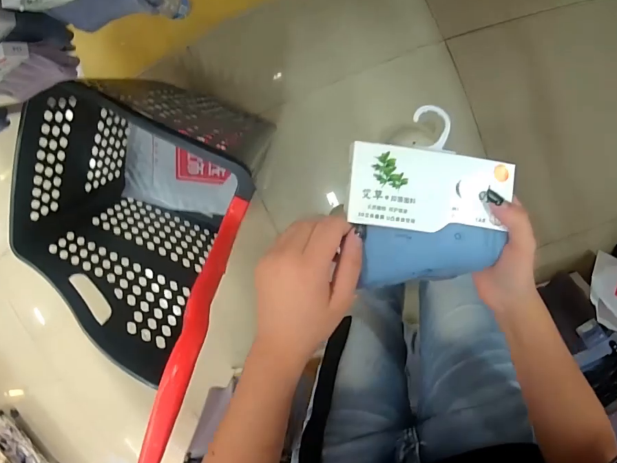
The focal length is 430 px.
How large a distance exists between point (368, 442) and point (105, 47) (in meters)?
1.078

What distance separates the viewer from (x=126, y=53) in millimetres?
981

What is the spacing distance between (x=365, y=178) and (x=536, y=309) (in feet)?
0.578

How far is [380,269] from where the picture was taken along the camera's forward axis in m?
0.320

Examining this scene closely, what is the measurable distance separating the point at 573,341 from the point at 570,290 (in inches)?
9.83

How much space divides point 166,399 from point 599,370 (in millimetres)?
806

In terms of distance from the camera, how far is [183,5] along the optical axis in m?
0.868

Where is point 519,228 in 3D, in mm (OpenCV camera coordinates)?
(157, -4, 286)

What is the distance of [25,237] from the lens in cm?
70.8

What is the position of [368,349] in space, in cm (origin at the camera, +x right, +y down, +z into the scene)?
(9.3, 17.6, 62.3)

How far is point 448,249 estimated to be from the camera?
1.013ft

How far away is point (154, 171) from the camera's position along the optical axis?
1067 millimetres

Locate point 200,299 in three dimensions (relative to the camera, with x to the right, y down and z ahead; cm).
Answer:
(-9.3, 5.9, 35.7)

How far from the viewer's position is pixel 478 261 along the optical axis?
313mm

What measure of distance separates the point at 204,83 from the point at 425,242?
0.921 meters

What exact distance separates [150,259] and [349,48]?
66.8 cm

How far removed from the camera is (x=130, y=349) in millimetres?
641

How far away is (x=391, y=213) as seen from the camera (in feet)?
0.984
